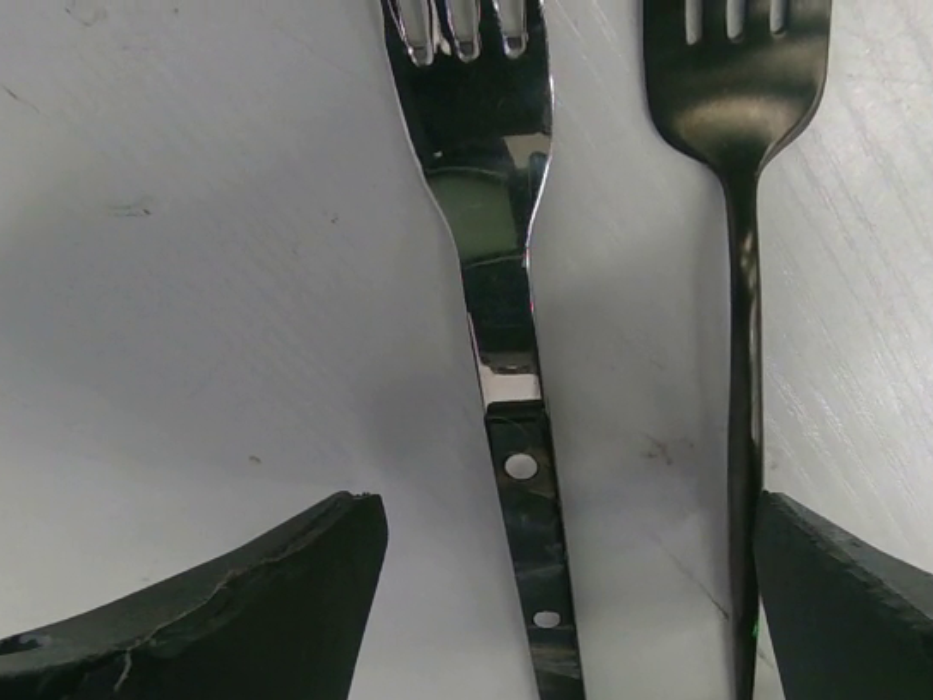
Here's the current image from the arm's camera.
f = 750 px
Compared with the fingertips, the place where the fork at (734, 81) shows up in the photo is higher.
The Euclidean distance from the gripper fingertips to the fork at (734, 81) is 8.3 centimeters.
